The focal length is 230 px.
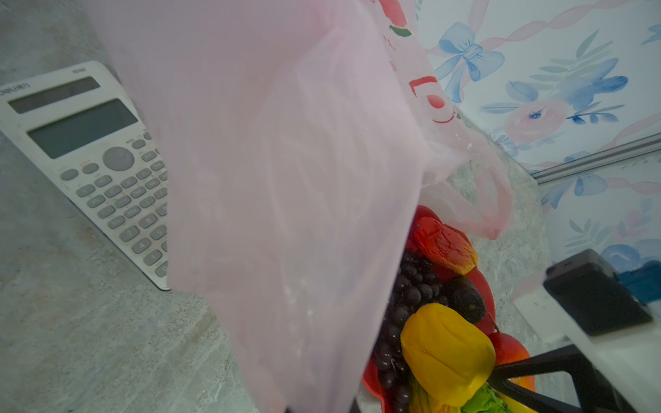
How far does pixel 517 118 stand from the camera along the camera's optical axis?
1.947 feet

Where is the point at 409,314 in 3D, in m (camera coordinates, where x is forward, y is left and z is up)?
(0.249, -0.084, -0.108)

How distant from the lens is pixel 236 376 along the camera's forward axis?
7.65 inches

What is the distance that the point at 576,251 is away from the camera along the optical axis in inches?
25.45

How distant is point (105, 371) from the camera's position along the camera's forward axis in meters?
0.155

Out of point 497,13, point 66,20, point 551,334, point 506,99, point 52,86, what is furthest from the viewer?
point 506,99

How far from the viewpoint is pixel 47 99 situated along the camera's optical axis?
16.4 centimetres

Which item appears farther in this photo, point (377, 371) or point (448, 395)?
point (377, 371)

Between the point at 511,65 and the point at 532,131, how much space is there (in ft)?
0.736

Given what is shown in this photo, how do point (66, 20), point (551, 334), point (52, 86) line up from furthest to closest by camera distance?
point (66, 20), point (52, 86), point (551, 334)

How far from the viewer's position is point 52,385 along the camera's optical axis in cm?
14.1

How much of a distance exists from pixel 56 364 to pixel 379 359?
0.825ft

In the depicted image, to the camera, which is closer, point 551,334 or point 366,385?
point 551,334

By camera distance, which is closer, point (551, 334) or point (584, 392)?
point (551, 334)

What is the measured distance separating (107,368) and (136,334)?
0.023 metres

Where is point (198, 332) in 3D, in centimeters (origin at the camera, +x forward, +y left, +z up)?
(18.9, 10.9, -9.8)

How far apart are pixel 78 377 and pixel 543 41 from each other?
2.420 ft

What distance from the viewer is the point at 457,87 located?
1.769ft

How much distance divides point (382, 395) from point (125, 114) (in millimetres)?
328

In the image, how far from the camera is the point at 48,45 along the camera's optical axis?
0.598 ft

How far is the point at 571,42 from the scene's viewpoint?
43.9 cm

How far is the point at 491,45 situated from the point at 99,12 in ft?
1.906

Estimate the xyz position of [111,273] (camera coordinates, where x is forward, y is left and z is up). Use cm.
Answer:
(16.9, 16.3, -4.7)
